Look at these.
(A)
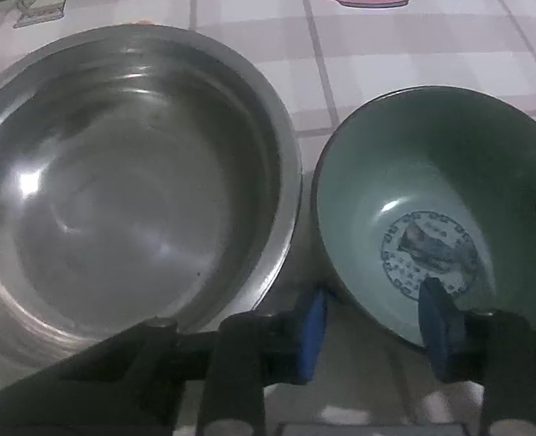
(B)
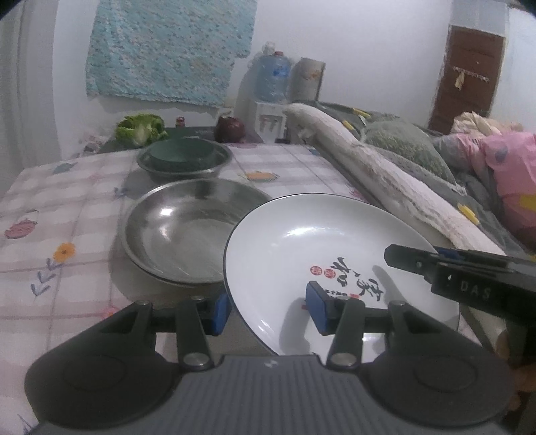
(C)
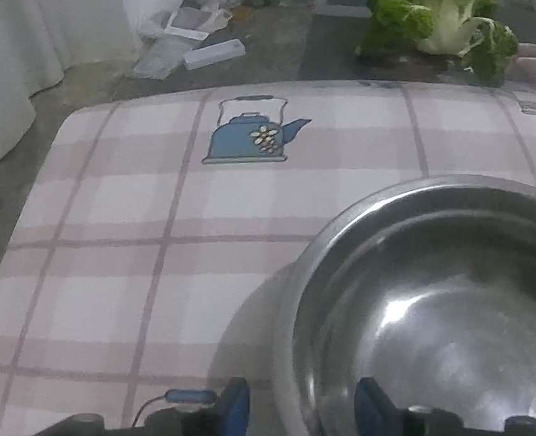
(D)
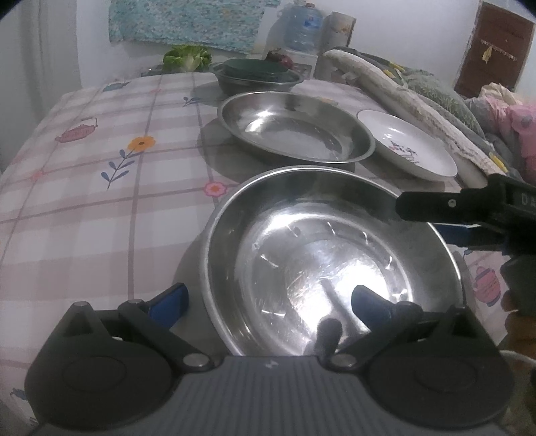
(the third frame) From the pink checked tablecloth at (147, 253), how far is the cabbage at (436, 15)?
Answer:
36 cm
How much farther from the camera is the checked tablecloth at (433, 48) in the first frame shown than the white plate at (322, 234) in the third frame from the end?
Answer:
6 cm
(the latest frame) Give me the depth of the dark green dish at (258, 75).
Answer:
34 cm
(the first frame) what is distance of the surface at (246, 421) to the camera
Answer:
7 cm
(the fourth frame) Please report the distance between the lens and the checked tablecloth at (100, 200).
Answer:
19 cm
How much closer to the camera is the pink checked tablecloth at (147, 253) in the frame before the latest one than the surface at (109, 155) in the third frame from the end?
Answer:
23 cm
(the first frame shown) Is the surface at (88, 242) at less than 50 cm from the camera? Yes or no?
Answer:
yes
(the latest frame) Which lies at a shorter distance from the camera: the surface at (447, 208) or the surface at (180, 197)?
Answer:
the surface at (447, 208)
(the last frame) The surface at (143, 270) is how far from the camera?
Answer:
16 cm
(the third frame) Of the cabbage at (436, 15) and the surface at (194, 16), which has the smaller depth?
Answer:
the cabbage at (436, 15)
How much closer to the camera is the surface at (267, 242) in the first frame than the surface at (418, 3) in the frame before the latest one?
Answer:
25 cm
